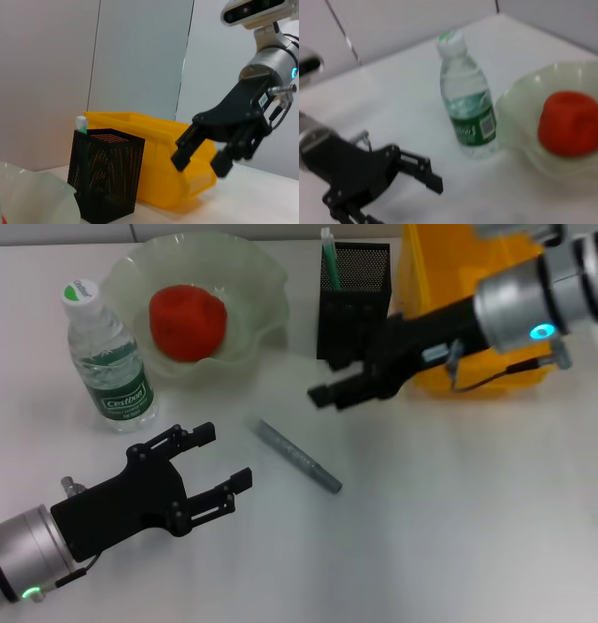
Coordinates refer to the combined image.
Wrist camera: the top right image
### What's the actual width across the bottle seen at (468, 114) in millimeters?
57 millimeters.

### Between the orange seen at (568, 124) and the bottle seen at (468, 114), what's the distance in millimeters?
115 millimeters.

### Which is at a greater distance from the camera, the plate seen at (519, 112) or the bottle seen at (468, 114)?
The plate.

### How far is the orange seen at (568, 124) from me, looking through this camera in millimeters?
327 millimeters.

